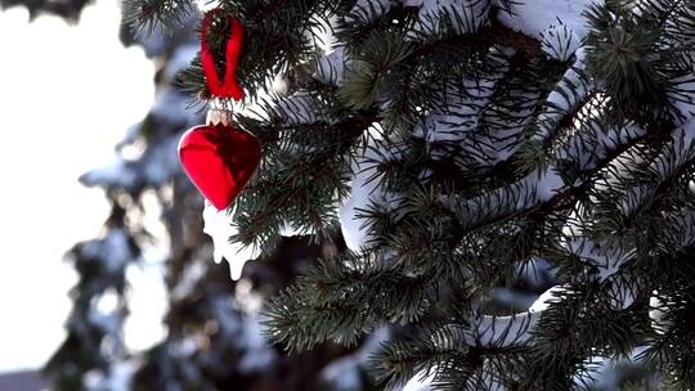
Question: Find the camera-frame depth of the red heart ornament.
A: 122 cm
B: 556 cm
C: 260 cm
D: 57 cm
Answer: A

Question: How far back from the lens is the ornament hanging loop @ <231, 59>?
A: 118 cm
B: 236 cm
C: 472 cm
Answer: A

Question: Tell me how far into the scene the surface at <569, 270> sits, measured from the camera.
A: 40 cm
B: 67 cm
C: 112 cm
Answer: C

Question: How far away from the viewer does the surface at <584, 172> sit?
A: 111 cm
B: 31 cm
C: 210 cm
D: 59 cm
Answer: A

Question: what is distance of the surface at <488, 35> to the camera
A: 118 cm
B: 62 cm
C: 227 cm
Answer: A

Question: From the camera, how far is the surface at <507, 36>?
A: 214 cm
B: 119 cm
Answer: B

